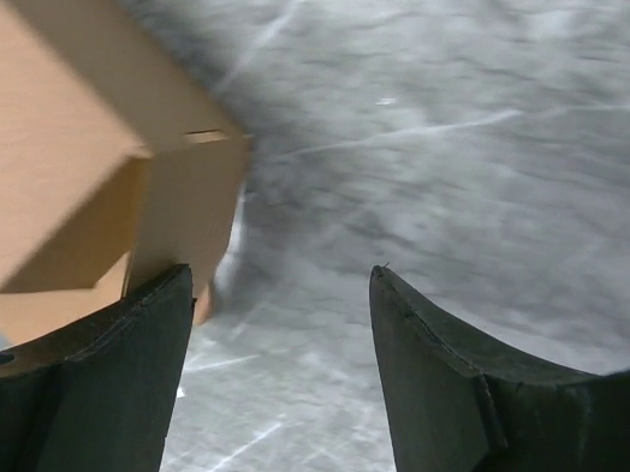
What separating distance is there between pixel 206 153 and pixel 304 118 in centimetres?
5.6

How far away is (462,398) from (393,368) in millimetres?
49

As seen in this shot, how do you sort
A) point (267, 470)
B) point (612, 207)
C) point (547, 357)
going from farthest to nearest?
1. point (267, 470)
2. point (547, 357)
3. point (612, 207)

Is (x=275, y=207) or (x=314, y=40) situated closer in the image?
(x=314, y=40)

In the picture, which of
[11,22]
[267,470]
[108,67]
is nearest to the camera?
[11,22]

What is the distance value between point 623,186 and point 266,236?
0.447ft

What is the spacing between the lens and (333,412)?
23.2 cm

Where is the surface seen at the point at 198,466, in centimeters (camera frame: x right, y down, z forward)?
(-6.5, 12.9, 26.6)

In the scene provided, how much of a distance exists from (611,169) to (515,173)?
0.03 meters

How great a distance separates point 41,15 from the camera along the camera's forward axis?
0.11m

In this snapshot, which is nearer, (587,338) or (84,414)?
(84,414)

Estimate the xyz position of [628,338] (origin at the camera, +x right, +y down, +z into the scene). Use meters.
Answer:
(0.121, 0.040, 0.188)

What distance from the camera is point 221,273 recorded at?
218mm

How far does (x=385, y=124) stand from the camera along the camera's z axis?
0.18 metres

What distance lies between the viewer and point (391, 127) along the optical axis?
0.18m

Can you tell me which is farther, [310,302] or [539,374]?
[310,302]

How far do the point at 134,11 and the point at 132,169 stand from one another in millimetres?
111

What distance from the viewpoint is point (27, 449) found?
61 mm

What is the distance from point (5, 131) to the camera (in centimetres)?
10.2

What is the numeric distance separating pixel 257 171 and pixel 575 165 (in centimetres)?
11.9

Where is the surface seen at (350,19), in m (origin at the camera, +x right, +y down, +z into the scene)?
(0.013, -0.078, 0.168)

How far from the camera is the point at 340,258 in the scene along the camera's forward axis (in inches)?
7.96

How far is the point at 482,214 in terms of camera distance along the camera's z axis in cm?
18.3
